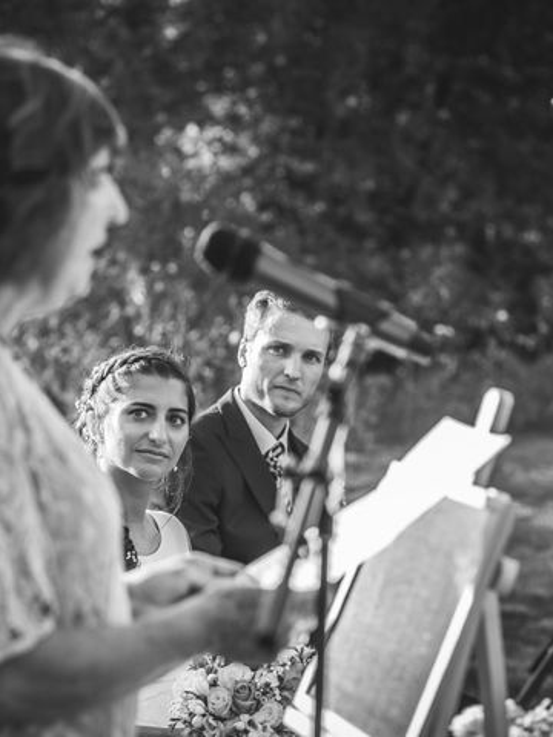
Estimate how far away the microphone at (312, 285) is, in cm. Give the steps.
Opposite edges: (196, 240), (432, 343)
Actual span across the line of sight: about 33.3 cm
Span in pixels = sqrt((432 - 196)^2 + (343 - 240)^2) = 257 px
Focal length: about 1400 px
Distance = focal length * actual span / span in pixels = 1400 * 33.3 / 257 = 181.4 cm
